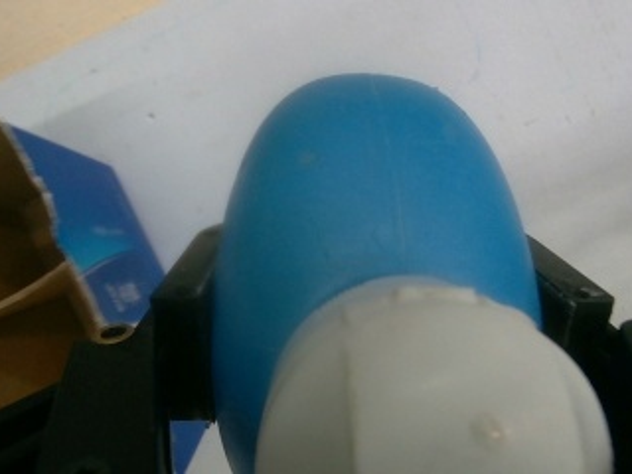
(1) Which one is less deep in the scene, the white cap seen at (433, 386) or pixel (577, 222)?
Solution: The white cap seen at (433, 386), by the look of it.
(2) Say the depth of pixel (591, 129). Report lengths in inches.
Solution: I'd say 17.3 in.
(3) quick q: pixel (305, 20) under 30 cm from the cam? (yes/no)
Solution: no
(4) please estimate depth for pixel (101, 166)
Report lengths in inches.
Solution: About 15.3 in.
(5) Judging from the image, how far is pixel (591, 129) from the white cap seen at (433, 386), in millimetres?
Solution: Around 492 mm.
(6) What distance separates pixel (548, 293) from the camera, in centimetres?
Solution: Estimated at 8.0 cm.
